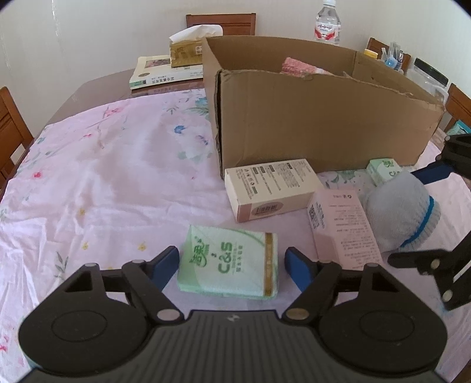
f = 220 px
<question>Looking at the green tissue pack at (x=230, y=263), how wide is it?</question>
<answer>That'd be about 2.5 inches.</answer>
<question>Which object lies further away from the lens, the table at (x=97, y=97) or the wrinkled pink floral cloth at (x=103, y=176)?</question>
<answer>The table is the more distant one.</answer>
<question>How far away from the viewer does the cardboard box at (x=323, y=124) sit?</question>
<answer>I'd say 6.6 inches.</answer>
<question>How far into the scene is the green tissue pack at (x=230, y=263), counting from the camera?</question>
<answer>Depth: 5.4 inches.</answer>
